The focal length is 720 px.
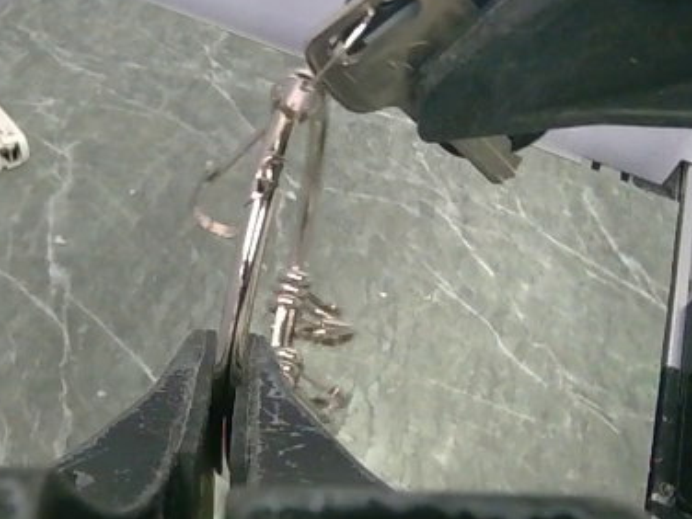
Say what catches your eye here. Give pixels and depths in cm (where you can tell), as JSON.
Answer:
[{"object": "key", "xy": [385, 26], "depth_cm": 10.6}, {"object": "keyring", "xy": [267, 214]}]

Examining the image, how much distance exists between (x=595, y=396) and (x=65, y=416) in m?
0.37

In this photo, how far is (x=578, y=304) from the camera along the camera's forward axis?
23.56 inches

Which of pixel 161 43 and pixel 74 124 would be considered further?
pixel 161 43

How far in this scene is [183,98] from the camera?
0.68 m

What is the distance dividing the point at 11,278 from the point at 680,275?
543 mm

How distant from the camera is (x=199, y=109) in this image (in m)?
0.67

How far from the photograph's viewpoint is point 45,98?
25.03 inches

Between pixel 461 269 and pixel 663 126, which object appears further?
pixel 461 269

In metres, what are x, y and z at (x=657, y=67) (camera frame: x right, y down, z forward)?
(0.045, -0.028, 0.111)

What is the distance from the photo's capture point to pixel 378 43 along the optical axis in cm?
10.8

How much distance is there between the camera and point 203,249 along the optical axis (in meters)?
0.55

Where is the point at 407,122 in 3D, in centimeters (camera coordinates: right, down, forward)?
(5.8, -13.4, 71.8)

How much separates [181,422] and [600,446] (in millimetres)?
471

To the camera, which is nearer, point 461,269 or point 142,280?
point 142,280

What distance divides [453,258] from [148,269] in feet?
0.81

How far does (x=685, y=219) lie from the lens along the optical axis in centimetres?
69.7

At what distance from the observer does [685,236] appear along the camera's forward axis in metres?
0.68
